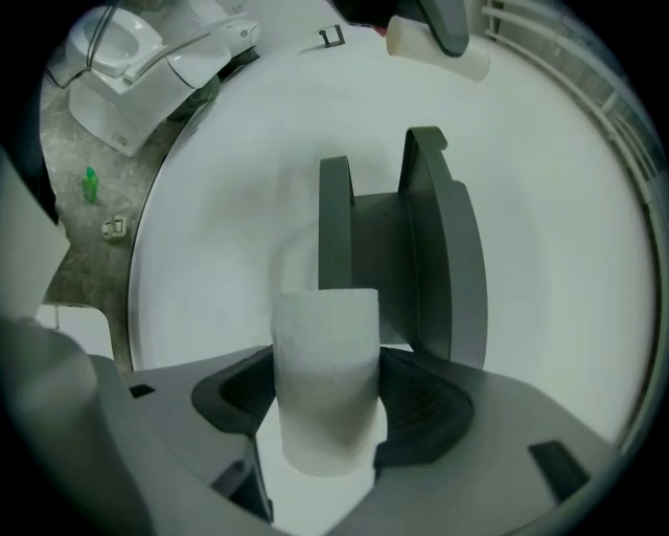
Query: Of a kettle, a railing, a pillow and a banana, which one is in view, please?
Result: Railing
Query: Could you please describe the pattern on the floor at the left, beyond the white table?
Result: Mottled grey
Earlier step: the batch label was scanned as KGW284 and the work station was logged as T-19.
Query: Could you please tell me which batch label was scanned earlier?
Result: The batch label scanned earlier was KGW284.
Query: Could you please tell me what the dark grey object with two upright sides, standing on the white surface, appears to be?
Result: A grey bracket or holder
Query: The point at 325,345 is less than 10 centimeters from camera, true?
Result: Yes.
